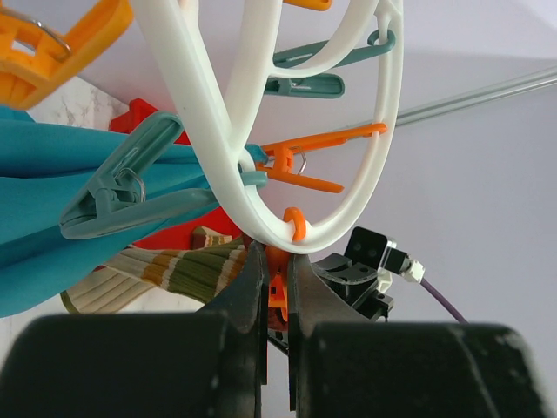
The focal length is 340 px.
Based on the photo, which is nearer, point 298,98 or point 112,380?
point 112,380

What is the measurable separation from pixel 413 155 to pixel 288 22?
472mm

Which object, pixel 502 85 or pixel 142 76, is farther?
pixel 502 85

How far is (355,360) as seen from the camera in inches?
1.24

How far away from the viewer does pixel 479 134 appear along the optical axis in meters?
0.79

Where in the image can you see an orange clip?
(276, 294)

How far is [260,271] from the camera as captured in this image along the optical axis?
0.11m

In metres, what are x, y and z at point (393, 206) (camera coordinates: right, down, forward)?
(0.271, -0.009, 0.835)

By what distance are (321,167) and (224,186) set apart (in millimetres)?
844

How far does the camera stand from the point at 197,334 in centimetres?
3.3

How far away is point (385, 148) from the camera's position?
6.31 inches

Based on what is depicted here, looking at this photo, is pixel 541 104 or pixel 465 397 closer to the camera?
pixel 465 397

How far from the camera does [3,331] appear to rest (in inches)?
15.68

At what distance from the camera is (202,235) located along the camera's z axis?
31.09 inches

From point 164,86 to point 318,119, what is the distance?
14.44 inches

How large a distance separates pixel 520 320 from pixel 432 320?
0.17 metres

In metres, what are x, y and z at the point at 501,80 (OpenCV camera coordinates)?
(0.503, -0.300, 0.777)

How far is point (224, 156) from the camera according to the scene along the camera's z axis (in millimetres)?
93
